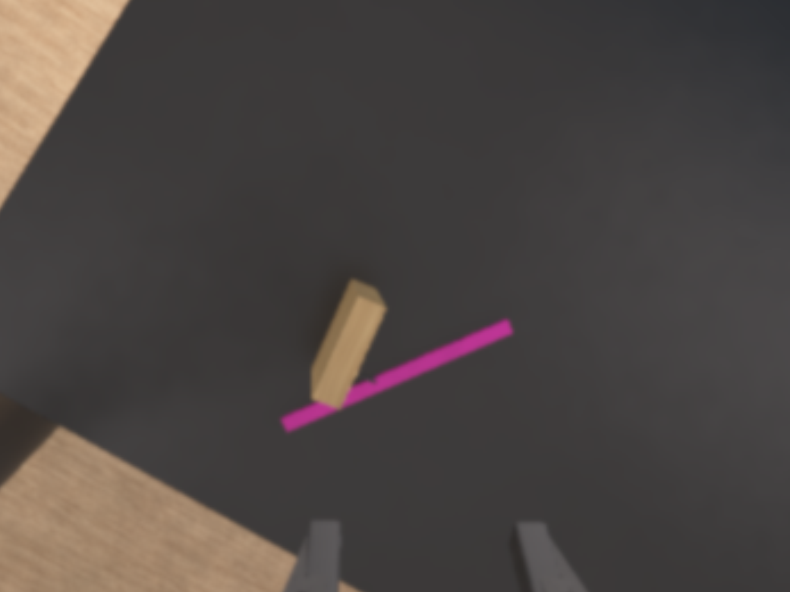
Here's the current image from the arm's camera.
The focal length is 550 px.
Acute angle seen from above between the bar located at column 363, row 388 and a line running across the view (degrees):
22
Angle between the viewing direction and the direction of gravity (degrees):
16
